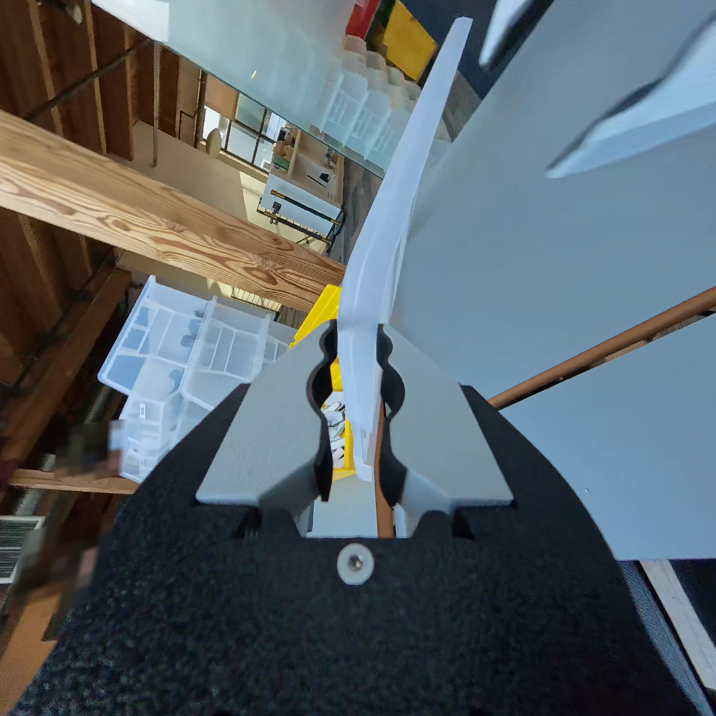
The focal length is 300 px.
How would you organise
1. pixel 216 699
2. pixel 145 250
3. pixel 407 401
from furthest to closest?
1. pixel 145 250
2. pixel 407 401
3. pixel 216 699

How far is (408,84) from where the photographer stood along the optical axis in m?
2.258

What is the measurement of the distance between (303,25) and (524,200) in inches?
75.70

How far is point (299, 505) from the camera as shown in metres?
0.070

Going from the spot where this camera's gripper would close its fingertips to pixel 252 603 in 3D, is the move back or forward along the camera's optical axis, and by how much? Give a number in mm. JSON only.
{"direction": "back", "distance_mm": 107}

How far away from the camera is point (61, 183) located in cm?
78.6

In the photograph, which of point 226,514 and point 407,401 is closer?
point 226,514

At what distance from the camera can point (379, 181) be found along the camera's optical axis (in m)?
3.296

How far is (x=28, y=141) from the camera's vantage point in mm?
787

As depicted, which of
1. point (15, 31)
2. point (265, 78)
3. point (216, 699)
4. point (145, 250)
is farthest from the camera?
point (15, 31)

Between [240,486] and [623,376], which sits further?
[623,376]

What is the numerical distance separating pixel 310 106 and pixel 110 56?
4217 mm

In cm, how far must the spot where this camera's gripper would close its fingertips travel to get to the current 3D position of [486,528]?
10.8

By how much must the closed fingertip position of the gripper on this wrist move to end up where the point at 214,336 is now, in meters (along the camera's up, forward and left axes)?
(0.048, 0.721, 0.416)

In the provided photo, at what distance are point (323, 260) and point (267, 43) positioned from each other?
1.400 m

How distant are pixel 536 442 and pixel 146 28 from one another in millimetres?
2496

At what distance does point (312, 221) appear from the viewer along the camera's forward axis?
4.378 meters

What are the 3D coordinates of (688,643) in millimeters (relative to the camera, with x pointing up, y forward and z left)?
(-711, 748, -823)

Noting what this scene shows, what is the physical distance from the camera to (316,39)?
5.207ft

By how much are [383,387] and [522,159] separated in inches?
20.46

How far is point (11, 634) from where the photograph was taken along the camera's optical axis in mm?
3928

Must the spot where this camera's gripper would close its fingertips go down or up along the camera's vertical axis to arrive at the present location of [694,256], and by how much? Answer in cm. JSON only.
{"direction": "up", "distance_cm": 7.0}

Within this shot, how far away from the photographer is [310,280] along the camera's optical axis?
3.533 ft

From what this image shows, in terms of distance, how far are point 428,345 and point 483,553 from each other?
0.477m

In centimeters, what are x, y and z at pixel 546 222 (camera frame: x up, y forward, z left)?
(17.2, 38.2, -24.0)

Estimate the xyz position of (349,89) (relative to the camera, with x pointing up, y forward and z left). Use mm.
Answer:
(1611, 1804, 53)

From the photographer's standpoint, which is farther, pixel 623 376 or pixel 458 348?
pixel 458 348
